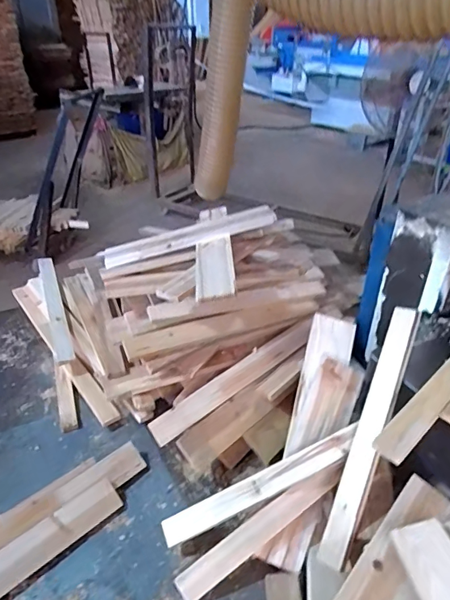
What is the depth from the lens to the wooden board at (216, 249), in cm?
97.0
